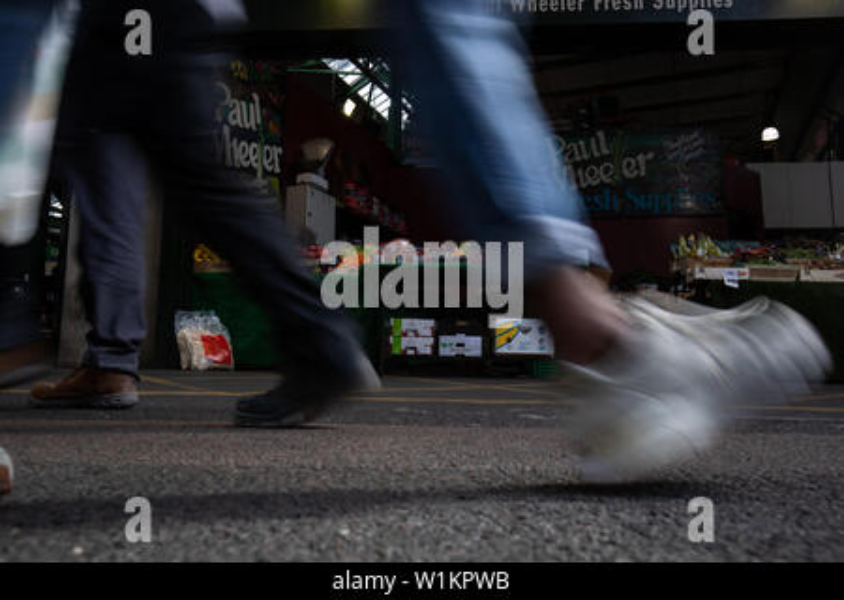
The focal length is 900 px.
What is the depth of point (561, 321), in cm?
130.5
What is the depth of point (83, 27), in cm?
181.6
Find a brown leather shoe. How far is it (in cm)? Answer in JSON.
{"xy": [87, 390], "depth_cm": 240.3}
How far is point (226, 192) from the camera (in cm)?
167.3
